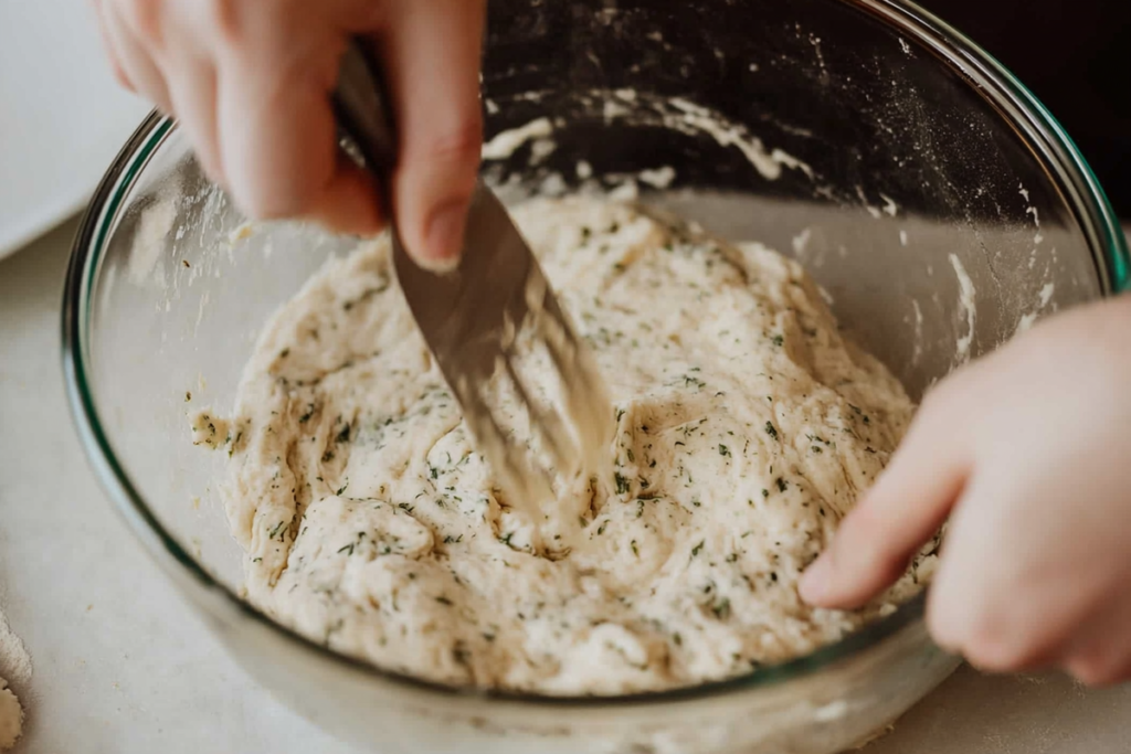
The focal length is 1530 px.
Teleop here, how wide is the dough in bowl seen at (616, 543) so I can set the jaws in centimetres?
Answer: Best guess: 18.8 cm.
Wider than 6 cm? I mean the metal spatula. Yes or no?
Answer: no
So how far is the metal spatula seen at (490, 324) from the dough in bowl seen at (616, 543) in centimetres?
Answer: 6.7 cm or so.
